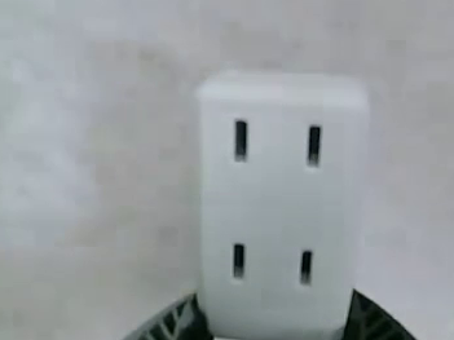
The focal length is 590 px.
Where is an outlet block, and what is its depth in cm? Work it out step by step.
Position in the image: (281, 220)
Opposite edges: (200, 214), (359, 221)
Size in pixels = √((359 − 200)² + (221 − 214)²) = 159 px
True size ≈ 2.7 cm
Distance = focal length × true size / size in pixels = 590 × 2.7 / 159 = 10.0 cm
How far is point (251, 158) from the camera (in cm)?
9.7
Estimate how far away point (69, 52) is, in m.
0.114
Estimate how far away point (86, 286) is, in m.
0.151
